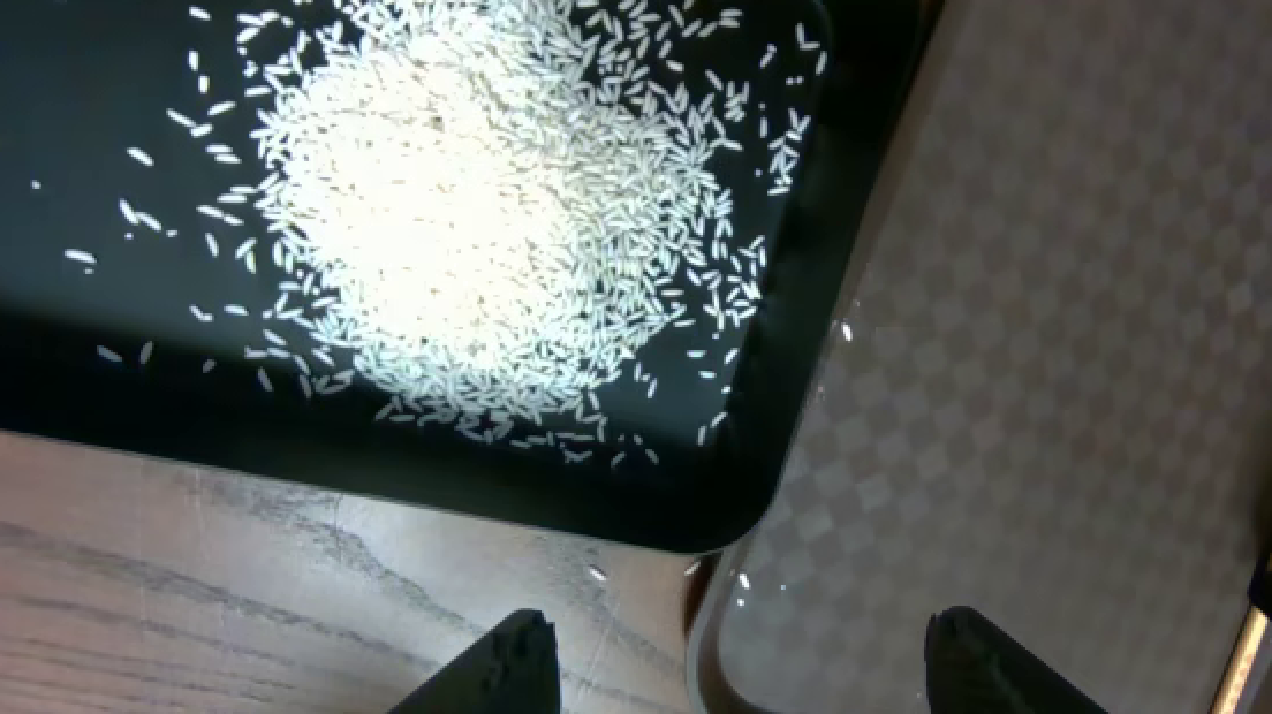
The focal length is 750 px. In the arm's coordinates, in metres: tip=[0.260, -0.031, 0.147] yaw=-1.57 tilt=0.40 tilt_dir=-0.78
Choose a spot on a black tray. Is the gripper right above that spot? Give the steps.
Black tray: pixel (93, 47)
Spot straight below the gripper: (595, 406)
Error right in the image ≈ -0.126 m
Error up in the image ≈ 0.099 m
Image right, in the arm's axes = (cos(yaw), sin(yaw)) = (cos(-1.57), sin(-1.57)) = (0.001, -1.000)
Image up, in the arm's axes = (-sin(yaw), cos(yaw)) = (1.000, 0.001)
Move = error right · image right + error up · image up = -0.126 · (0.001, -1.000) + 0.099 · (1.000, 0.001) = (0.099, 0.126) m
Goal = tip + move = (0.260, -0.031) + (0.099, 0.126) = (0.359, 0.095) m
Length of the move = √(0.099² + 0.126²) = 0.160 m
Lined up (within 0.02 m)? 0.160 ≥ 0.02, so no
